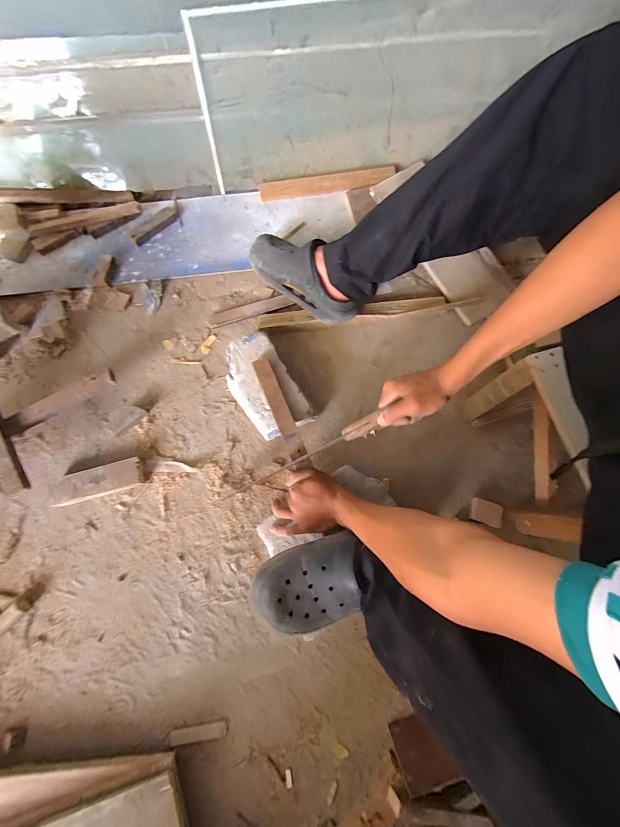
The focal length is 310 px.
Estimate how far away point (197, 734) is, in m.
0.517
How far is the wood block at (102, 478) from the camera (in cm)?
60.2
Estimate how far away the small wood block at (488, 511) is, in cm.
60.1
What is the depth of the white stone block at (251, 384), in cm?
63.4
